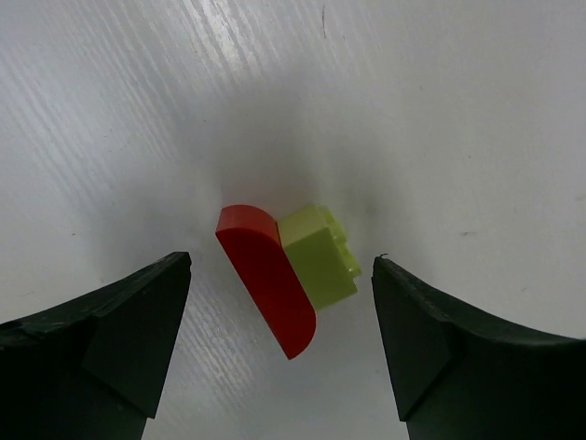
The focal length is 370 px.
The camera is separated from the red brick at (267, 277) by 5.5 inches.
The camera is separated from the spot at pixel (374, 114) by 6.2 inches.
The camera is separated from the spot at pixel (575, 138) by 6.8 inches.
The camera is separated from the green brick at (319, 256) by 5.5 inches.
